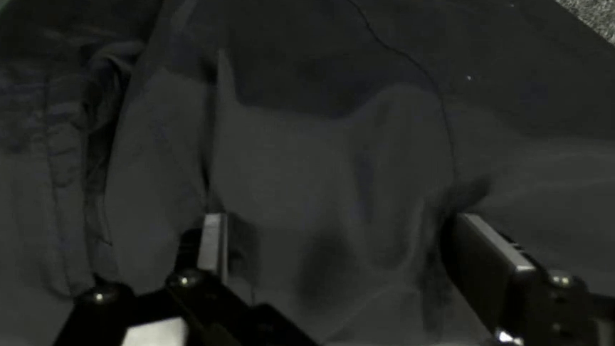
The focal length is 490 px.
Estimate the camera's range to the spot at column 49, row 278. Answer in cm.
15.4 cm
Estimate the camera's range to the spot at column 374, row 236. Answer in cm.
16.0 cm
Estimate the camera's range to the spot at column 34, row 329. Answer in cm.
16.3 cm
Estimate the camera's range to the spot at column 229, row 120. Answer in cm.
15.9 cm
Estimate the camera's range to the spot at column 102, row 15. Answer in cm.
23.7 cm
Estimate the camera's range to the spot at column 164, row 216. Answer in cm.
15.9 cm
